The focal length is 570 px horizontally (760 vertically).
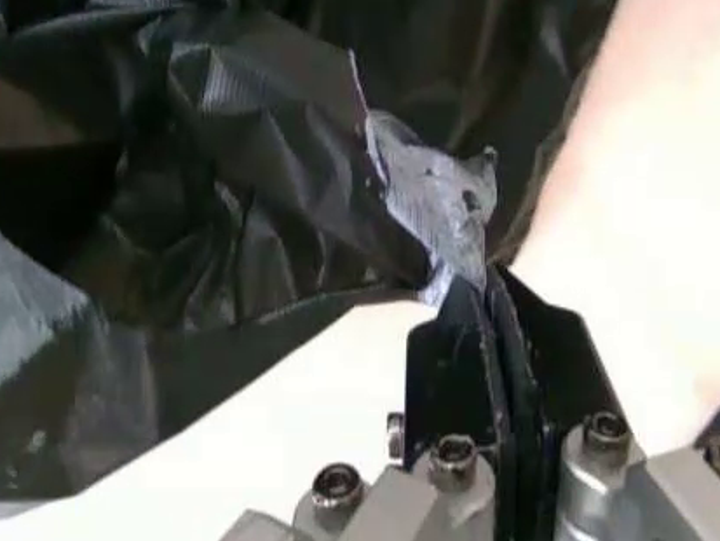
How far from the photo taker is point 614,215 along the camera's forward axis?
372 mm

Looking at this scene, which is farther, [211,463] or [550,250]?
[211,463]

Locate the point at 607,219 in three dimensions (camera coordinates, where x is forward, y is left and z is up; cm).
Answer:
(37.3, -17.0, 2.7)

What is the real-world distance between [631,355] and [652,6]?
235 mm

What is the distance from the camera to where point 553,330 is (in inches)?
4.35

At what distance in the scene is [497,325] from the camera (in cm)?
11.5

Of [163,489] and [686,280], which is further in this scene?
[163,489]

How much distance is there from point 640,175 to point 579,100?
0.224 ft

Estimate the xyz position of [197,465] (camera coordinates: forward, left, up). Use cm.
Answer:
(50.9, 14.1, -12.8)

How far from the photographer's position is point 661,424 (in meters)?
0.510

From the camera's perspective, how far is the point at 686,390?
1.582 feet

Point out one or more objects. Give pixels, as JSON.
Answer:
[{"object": "garbage bag", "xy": [215, 136]}]

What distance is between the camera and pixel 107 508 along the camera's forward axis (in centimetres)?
53.5

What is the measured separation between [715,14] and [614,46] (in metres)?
0.057

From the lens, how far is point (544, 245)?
0.384 metres

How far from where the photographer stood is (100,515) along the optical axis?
1.777 ft

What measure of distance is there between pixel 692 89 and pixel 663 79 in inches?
0.86
